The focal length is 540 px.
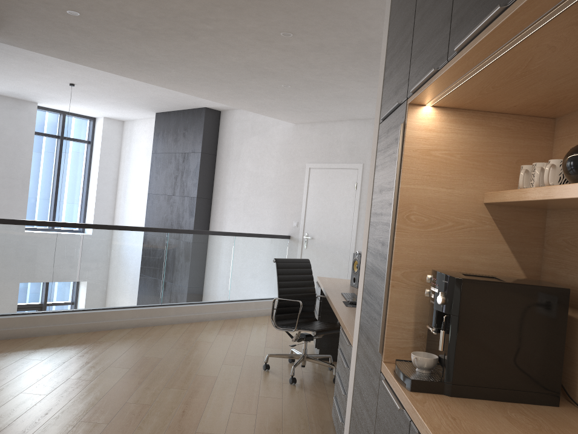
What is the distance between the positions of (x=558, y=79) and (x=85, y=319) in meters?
5.04

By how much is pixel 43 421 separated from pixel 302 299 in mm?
2360

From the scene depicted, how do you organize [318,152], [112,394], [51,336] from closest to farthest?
[112,394]
[51,336]
[318,152]

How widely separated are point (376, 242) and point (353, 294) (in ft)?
7.24

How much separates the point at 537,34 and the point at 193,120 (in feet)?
26.3

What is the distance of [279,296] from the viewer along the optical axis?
4.72 m

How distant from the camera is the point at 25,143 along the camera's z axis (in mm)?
9854

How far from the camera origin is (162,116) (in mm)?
9589

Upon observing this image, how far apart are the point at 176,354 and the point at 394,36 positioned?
3.60 metres

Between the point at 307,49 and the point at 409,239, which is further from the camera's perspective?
the point at 307,49

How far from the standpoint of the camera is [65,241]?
536cm

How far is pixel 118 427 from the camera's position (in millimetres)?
3292

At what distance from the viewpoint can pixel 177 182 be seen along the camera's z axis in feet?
30.0

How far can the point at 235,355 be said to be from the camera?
516 centimetres

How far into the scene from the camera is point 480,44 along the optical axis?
4.52ft

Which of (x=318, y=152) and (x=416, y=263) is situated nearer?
(x=416, y=263)

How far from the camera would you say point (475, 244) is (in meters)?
2.13

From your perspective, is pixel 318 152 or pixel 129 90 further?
pixel 129 90

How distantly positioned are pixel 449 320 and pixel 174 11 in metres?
2.89

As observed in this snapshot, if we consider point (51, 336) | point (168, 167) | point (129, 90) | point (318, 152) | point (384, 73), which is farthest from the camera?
point (168, 167)

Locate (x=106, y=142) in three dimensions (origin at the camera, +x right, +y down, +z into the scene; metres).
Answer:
(-3.74, -1.53, 10.96)

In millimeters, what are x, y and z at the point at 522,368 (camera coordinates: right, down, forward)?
(766, 496, 1769)

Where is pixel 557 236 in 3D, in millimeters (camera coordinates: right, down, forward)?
(1016, 74, 2034)
